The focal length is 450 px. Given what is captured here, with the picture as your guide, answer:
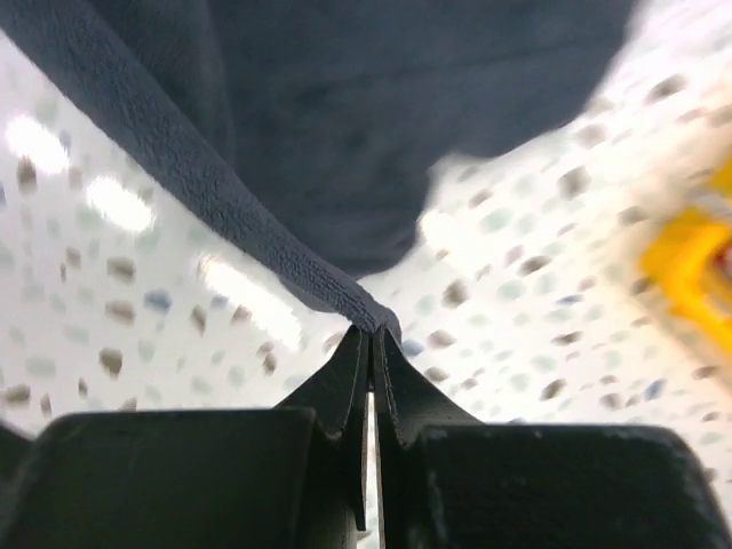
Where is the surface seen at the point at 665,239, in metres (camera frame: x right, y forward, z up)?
(0.234, 0.359, 0.034)

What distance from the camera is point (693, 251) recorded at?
31.6 cm

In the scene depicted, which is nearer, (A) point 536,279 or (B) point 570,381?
(A) point 536,279

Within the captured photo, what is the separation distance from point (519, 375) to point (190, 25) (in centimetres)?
34.6

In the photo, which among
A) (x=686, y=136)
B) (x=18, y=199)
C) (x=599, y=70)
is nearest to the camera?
(x=18, y=199)

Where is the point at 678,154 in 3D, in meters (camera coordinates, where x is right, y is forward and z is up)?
(0.245, 0.359, 0.102)

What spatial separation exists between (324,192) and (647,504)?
299 mm

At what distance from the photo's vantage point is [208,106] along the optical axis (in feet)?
0.891

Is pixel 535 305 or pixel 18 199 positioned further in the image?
pixel 535 305

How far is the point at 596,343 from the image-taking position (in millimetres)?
385

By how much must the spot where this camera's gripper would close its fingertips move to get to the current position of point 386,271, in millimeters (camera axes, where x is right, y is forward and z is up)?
(10, 190, 25)

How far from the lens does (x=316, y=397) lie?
86 millimetres

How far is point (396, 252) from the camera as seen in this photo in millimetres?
335

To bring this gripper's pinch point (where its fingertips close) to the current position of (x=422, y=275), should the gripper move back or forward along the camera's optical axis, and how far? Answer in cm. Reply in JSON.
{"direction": "forward", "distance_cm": 19.6}

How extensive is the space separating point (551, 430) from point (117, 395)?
1.194 feet

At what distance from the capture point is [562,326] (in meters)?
0.376

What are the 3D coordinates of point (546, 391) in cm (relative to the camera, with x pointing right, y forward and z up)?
(14.8, 38.7, -9.5)

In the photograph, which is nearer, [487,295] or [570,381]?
[487,295]

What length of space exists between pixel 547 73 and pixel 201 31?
0.234 meters

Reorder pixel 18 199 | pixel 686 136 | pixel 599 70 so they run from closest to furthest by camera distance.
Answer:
pixel 18 199 → pixel 599 70 → pixel 686 136

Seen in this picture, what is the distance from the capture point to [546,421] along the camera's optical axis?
0.033 m

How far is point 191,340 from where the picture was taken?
32.7 cm

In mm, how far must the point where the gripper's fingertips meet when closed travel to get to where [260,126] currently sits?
202

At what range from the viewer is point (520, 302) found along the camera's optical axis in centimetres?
36.5

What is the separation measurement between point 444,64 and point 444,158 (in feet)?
0.205

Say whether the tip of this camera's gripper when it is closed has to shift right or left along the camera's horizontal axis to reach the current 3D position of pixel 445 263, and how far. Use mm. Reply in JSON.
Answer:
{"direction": "right", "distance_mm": 55}

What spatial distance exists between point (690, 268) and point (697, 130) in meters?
0.125
